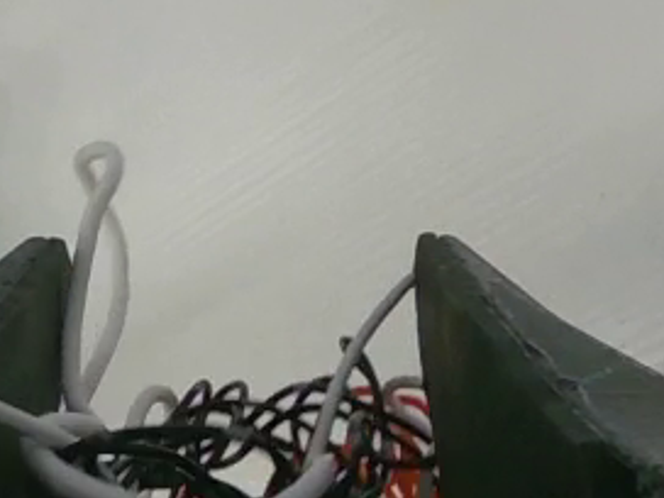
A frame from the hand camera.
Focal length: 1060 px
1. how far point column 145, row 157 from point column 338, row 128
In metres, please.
Just about 0.077 m.
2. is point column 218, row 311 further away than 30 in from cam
no
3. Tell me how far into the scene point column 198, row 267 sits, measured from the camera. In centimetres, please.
Estimated at 36.1 cm.
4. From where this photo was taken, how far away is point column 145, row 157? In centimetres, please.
It's 38.6 cm away.
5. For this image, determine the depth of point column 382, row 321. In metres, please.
Around 0.324 m.
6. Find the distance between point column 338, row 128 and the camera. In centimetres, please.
About 35.7 cm from the camera.
